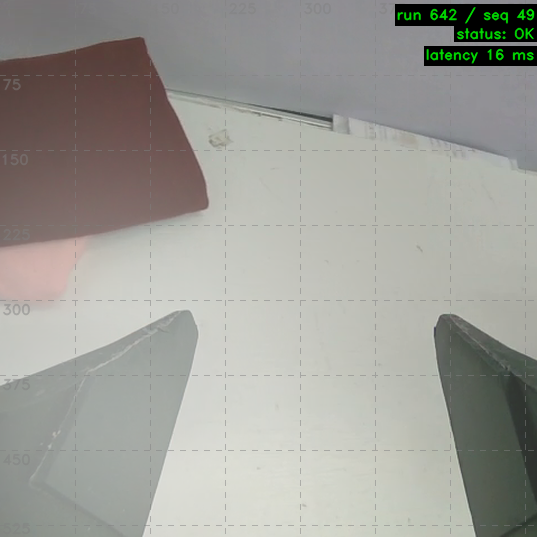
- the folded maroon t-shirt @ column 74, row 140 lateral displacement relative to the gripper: left by 0.22 metres
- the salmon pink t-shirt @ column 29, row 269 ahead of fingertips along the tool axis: 0.14 metres
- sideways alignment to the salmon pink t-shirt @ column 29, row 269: left by 0.23 metres
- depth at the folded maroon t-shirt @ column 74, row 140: 0.39 metres
